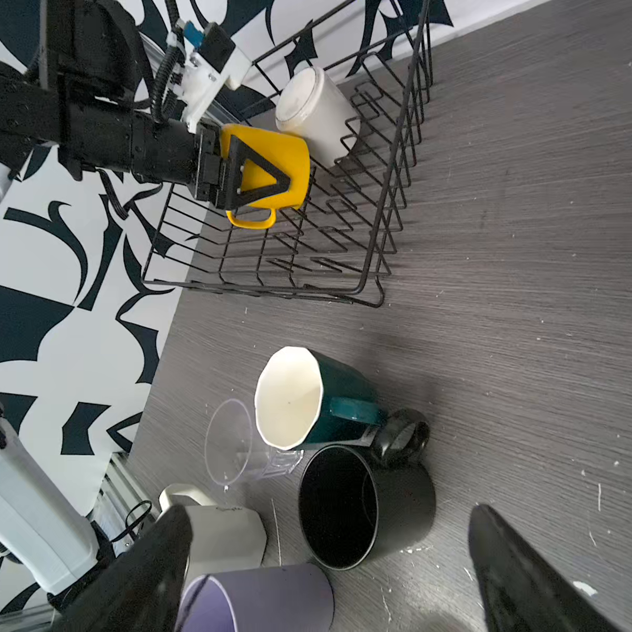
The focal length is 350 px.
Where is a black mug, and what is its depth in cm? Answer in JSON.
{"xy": [341, 501], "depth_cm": 32.4}
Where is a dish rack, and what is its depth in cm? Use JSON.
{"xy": [327, 248], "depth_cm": 49.2}
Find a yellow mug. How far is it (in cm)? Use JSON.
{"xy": [281, 148], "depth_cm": 39.6}
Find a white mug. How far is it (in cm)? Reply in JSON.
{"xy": [228, 532], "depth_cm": 38.1}
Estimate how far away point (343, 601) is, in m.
0.348
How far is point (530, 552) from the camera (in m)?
0.076
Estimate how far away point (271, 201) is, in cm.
40.6
